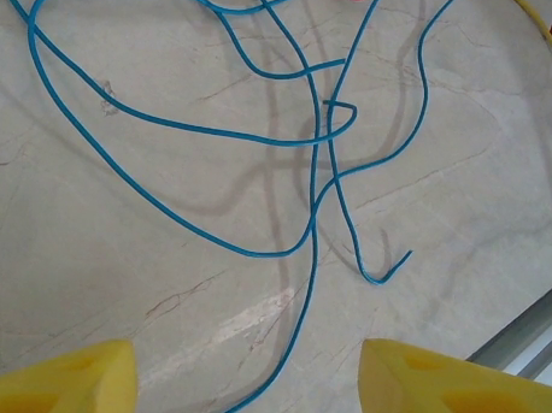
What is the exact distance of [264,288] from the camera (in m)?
0.182

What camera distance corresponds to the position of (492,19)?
0.881 ft

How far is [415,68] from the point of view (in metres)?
0.233

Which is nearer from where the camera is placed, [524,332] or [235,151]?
[235,151]

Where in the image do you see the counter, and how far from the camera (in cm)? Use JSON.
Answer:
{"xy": [11, 257], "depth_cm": 13.6}

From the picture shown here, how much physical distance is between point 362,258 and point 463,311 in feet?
0.235

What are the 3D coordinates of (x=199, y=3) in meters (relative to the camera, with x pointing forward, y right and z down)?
(0.172, -0.029, -0.076)

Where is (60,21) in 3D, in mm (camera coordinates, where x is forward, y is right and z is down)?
(145, -69, -60)

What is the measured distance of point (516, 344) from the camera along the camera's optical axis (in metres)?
0.265

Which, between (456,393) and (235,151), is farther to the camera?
(235,151)

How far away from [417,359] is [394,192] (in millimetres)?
146

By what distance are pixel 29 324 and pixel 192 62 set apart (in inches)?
4.07

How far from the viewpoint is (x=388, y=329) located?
215mm

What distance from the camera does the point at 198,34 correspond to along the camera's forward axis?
171 mm

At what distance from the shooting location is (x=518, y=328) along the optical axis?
268mm

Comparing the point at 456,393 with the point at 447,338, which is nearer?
the point at 456,393

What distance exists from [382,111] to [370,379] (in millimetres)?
153

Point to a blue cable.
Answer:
(263, 140)

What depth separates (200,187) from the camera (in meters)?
0.170
